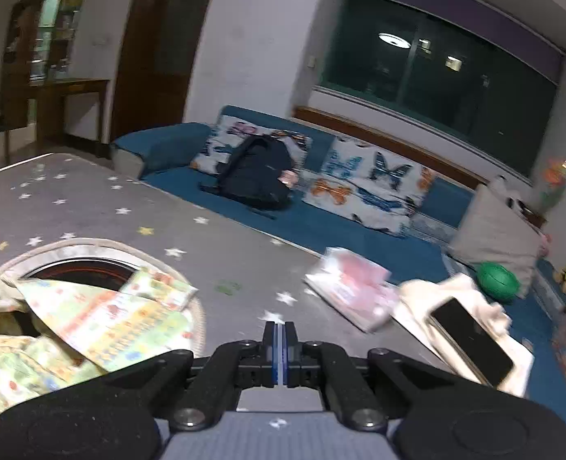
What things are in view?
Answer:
Sofa, cushions, backpack, phone, cloths, green object, window, wooden table
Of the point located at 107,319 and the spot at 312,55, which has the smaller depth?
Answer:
point located at 107,319
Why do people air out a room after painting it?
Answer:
Fresh air clears the paint fumes and helps the paint dry.
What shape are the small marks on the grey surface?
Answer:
They are star-shaped.
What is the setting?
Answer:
A living room with a blue sofa
